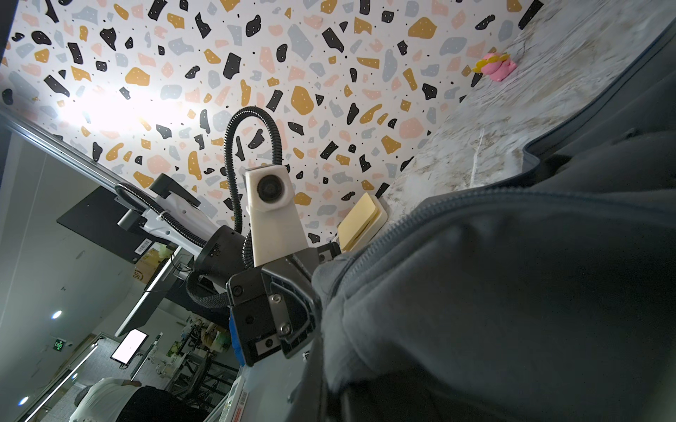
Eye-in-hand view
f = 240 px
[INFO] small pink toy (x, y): (495, 67)
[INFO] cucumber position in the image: Not in view.
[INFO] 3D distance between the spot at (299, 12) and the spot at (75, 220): 83.5 centimetres.
